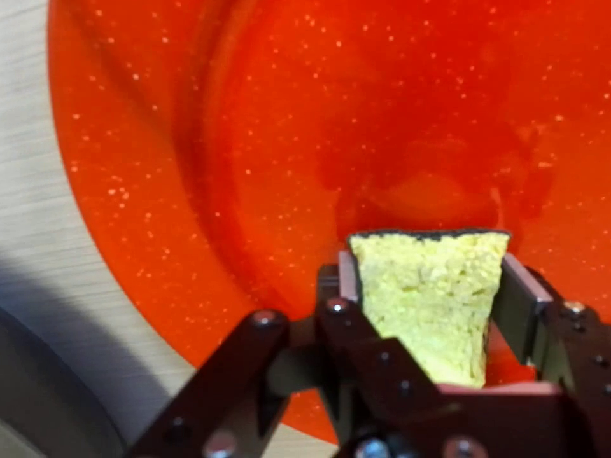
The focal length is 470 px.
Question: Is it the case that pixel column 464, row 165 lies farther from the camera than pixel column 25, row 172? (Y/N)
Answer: N.

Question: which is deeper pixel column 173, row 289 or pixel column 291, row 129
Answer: I'd go with pixel column 173, row 289.

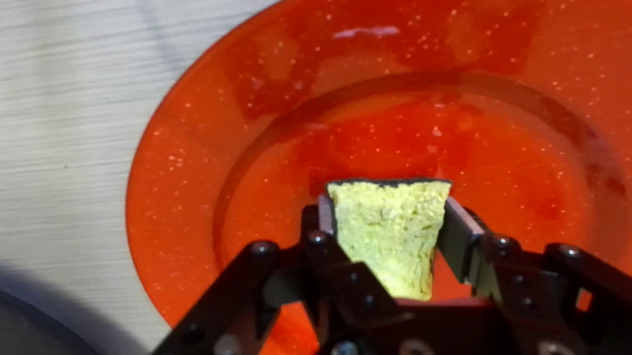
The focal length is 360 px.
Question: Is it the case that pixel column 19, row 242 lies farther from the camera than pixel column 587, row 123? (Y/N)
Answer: Y.

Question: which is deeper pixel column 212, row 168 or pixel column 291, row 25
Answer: I'd go with pixel column 212, row 168.

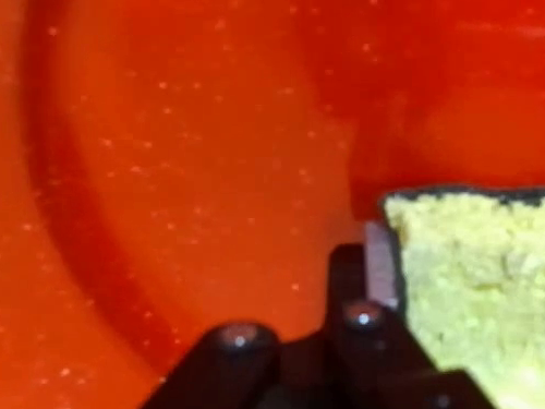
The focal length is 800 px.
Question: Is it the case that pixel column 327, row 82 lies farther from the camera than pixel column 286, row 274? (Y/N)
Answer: N.

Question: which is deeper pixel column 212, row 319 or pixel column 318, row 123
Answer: I'd go with pixel column 212, row 319.

